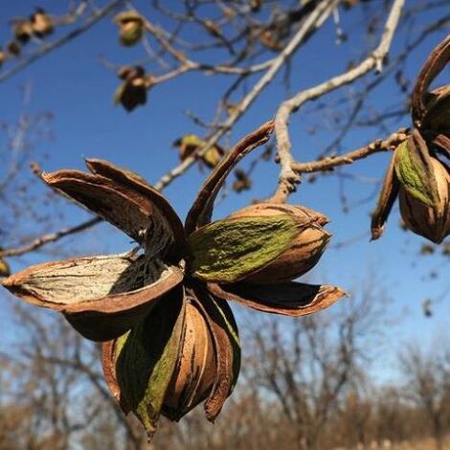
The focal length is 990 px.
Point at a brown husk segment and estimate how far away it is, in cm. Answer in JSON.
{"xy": [150, 360], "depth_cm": 31.1}
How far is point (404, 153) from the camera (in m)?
0.36
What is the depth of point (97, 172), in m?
0.32
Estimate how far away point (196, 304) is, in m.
0.32
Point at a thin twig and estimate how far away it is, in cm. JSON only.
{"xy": [351, 154], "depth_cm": 39.2}
